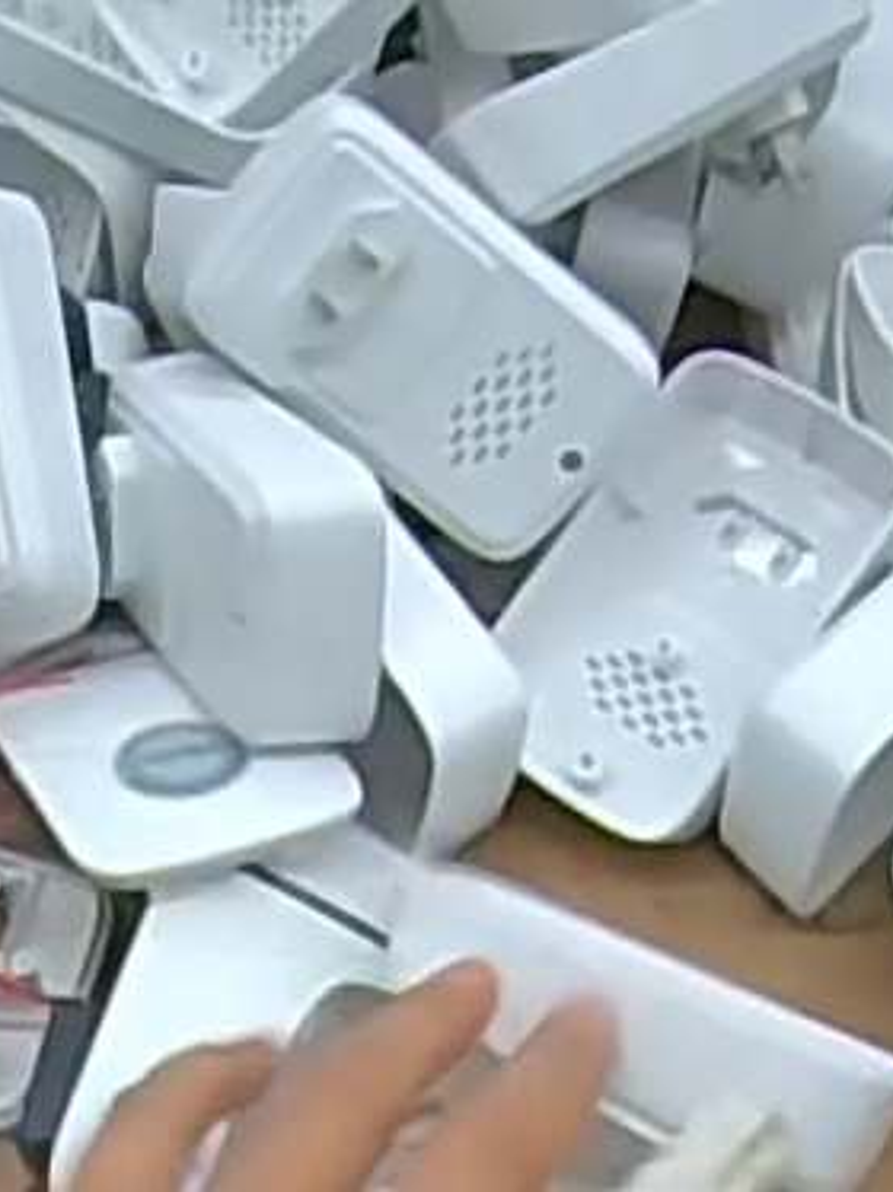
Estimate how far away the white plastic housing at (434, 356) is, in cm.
44.7
